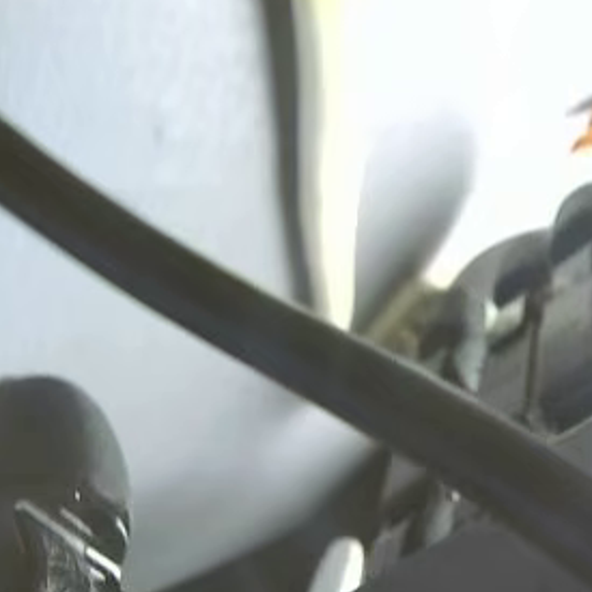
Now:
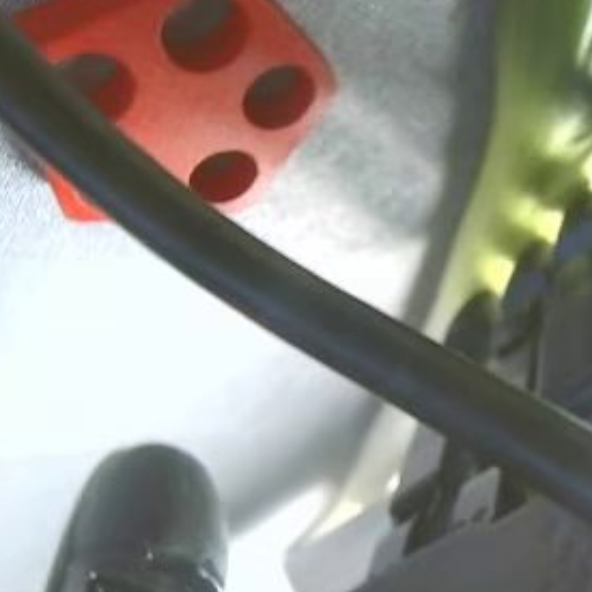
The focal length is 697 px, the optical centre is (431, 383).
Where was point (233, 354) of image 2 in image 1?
[66, 62]
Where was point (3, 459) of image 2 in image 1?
out of view
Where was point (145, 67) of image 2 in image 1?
out of view
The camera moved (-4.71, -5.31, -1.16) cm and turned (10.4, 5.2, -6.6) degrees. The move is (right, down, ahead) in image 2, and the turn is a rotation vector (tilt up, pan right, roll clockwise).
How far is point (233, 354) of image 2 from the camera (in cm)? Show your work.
Match in image 1: (66, 62)
Lens distortion: small
Corrected for the turn = (66, 62) rotated by (-10.4, -5.2, 6.6) degrees = (43, 152)
Parallax in y = 152 - 354 = -202 px
Pixels from centre = 152 - 383 = -231 px
Depth = (focal length * move down - pixels from centre * move ahead) / parallax = (697 * (-5.31) - (-231) * (-1.16)) / (-202) = (-3701.07 - 267.96) / (-202) = -3969.03 / (-202) = 19.6 cm
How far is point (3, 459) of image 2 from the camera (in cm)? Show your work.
Match in image 1: out of view, so can't triangulate
Depth ~ 18.4 cm
